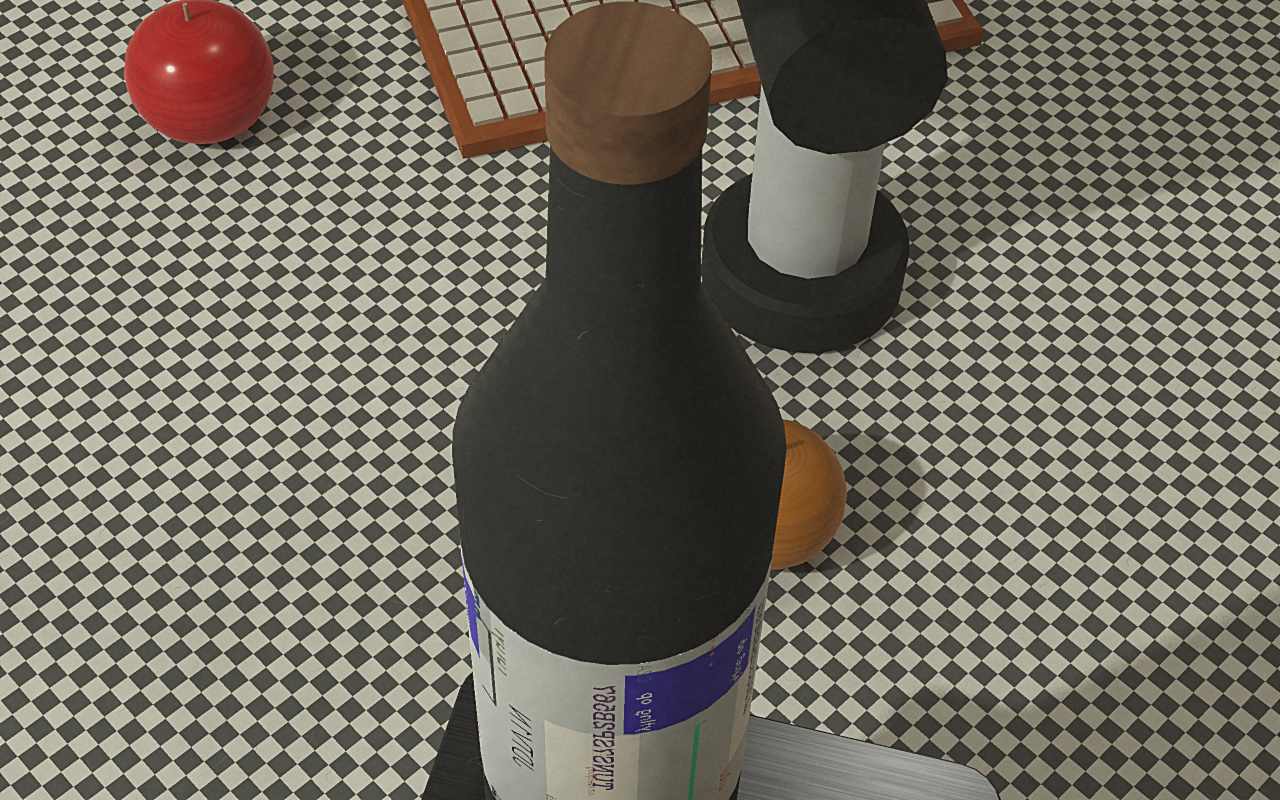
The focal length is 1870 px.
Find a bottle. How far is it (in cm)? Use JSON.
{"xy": [618, 454], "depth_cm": 38.6}
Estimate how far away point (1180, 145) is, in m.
1.01
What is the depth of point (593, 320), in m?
0.37
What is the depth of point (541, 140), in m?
0.99
